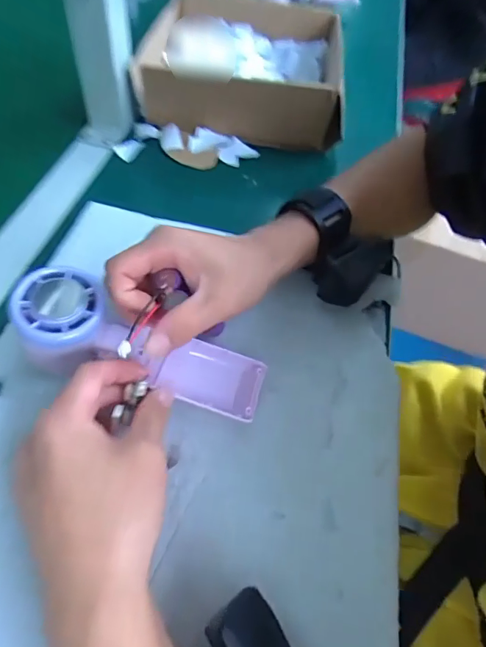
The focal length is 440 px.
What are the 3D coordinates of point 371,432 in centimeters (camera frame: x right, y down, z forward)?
(8.2, 6.9, 29.4)

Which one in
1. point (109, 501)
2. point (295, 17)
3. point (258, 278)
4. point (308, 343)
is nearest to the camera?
point (109, 501)

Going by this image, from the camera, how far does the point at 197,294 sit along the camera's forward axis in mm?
260

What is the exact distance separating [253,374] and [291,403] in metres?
0.03

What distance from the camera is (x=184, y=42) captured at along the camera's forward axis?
1.712ft

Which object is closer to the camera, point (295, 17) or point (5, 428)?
point (5, 428)

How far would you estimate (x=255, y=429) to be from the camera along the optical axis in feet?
0.97

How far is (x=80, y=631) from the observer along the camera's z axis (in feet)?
0.58

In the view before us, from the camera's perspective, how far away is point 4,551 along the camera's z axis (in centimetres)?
24.1

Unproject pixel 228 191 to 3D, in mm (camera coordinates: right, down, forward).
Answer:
(-17, -147, 473)

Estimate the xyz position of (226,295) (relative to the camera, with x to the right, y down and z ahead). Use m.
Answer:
(-0.011, -0.018, 0.274)

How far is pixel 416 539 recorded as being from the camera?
0.39 meters

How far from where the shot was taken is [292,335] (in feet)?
1.10

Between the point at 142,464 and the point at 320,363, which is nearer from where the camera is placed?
the point at 142,464

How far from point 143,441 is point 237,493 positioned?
7.8 cm

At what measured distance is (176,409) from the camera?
0.29m

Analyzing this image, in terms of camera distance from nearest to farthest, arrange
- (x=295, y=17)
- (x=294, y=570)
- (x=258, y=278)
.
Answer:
(x=294, y=570), (x=258, y=278), (x=295, y=17)

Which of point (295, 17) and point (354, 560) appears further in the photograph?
point (295, 17)

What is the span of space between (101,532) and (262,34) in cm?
58.5

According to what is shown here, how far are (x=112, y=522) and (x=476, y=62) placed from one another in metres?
1.71

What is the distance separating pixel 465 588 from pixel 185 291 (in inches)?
12.12

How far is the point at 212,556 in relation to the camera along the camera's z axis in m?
0.25

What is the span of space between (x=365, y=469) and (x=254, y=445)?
2.70 inches
